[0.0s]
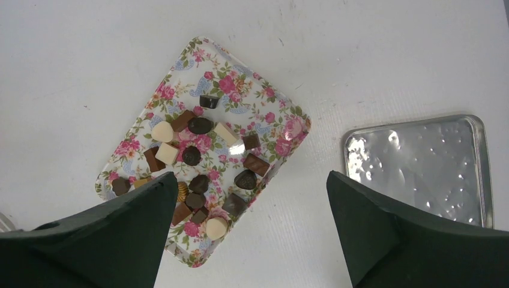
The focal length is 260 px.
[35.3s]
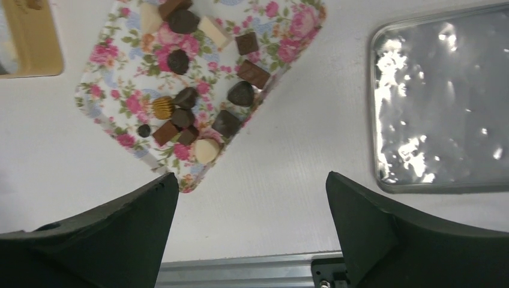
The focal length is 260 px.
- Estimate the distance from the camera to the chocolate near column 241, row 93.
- about 301 millimetres
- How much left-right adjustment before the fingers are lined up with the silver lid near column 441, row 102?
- 199 millimetres right
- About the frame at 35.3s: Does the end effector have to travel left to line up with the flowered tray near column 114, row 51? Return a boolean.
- true
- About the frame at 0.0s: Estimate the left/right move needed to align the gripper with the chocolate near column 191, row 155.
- 91 millimetres left
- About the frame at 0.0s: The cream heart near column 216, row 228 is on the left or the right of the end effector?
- left
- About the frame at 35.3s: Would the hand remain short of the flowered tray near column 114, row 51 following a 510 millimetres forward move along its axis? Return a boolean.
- false
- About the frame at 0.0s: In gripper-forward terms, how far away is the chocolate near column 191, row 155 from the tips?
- about 149 millimetres
